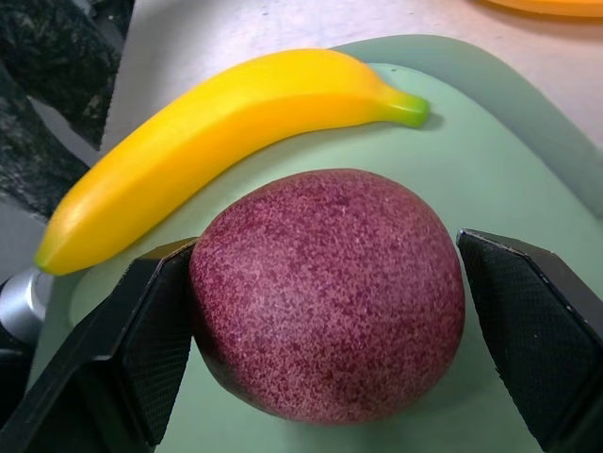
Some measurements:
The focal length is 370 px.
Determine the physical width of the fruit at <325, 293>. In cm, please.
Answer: approximately 5.6cm
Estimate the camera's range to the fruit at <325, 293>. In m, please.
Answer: approximately 0.066m
